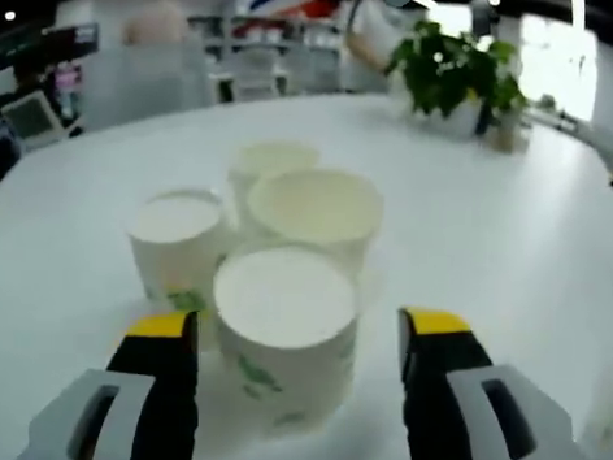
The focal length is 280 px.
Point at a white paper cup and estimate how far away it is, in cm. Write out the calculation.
Pixel: (330, 209)
Opposite edges: (258, 183), (375, 233)
Span in the image = √((375 − 258)² + (233 − 183)²) = 127 px
Actual span ≈ 7.1 cm
Depth = focal length × actual span ÷ span in the image = 280 × 7.1 ÷ 127 = 15.7 cm
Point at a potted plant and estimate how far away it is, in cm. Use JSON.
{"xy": [451, 76], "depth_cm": 51.3}
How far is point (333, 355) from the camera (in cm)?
8.1
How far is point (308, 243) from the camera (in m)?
0.123
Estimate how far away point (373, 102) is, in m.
1.074
